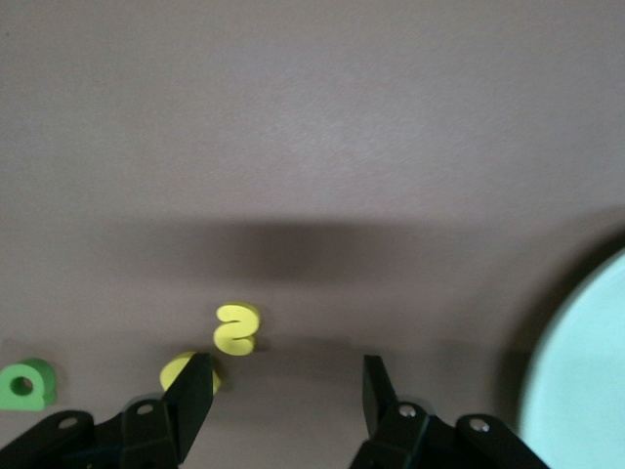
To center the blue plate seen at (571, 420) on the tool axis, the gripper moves 13 cm to the right and 3 cm down.
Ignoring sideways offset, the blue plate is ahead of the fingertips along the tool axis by 1 cm.
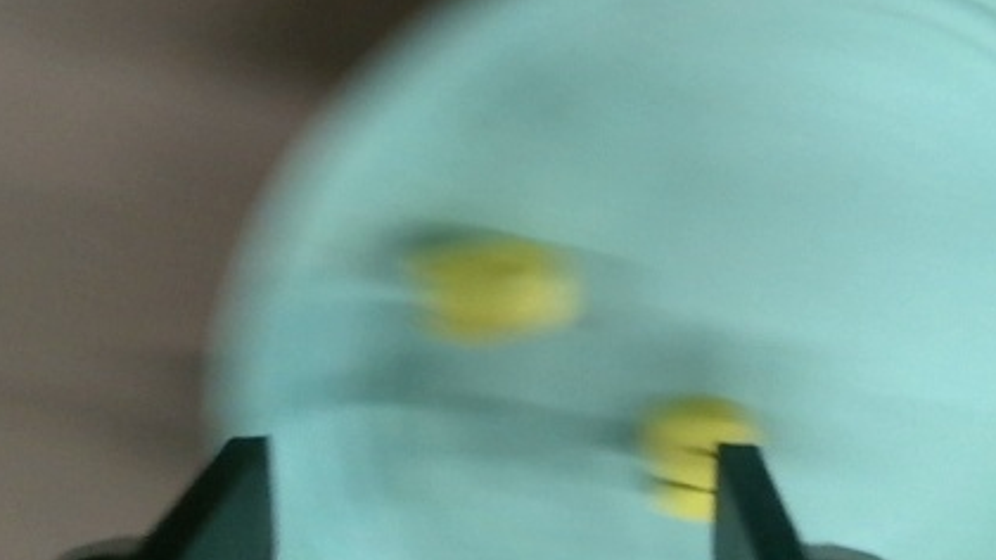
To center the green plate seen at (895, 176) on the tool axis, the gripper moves 8 cm to the right and 5 cm up.
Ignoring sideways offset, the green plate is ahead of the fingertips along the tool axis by 2 cm.
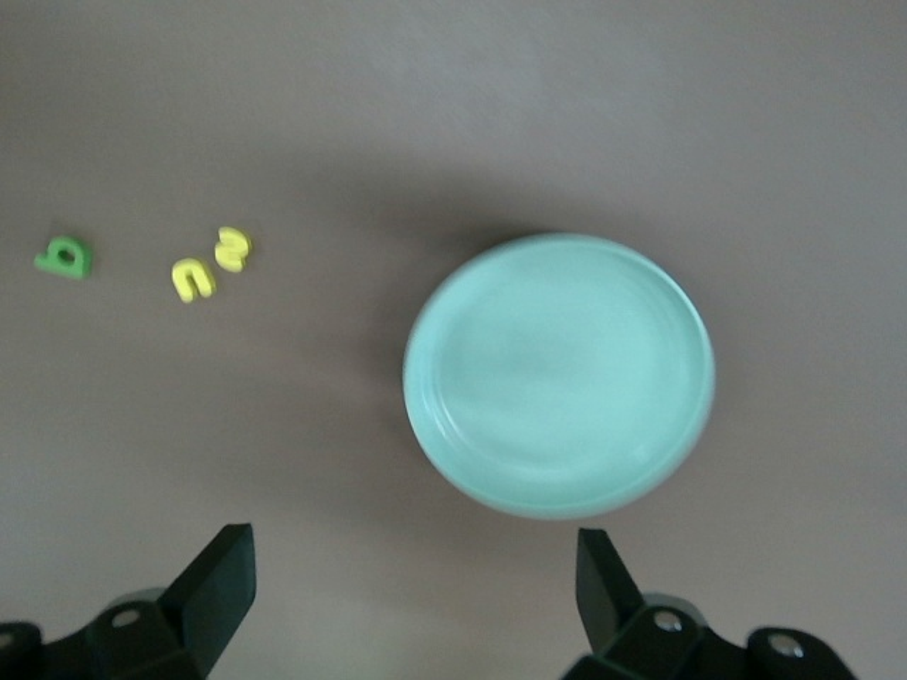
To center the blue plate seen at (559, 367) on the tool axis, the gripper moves 8 cm to the right and 2 cm up.
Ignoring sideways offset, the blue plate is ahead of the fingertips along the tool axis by 21 cm.
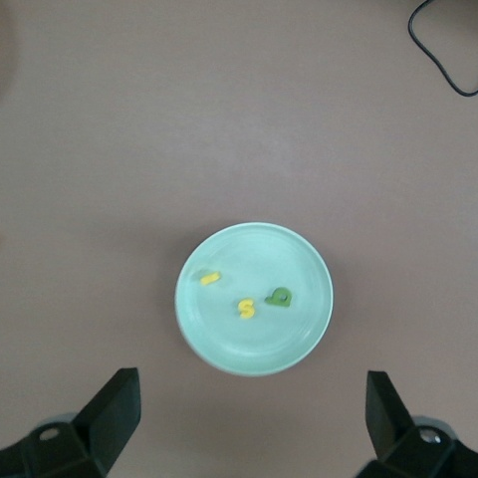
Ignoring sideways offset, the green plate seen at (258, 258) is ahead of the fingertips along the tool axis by 34 cm.
